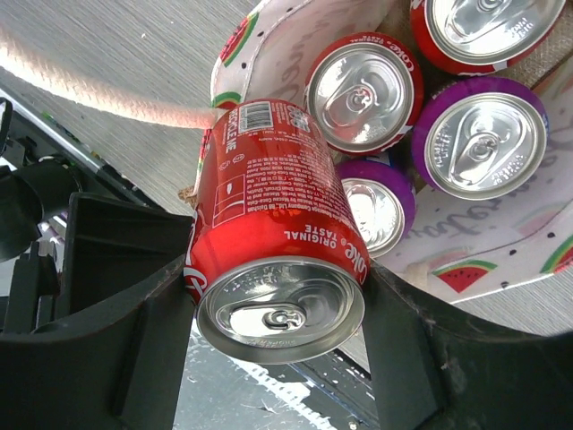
To fit around the red can @ (x=275, y=273), the fingers should spread 6 centimetres.
Judging from the image, the red can @ (x=275, y=273) is about 11 centimetres long.
Of the purple can @ (x=480, y=134) and the red can @ (x=275, y=273), the more distant from the viewpoint is the purple can.
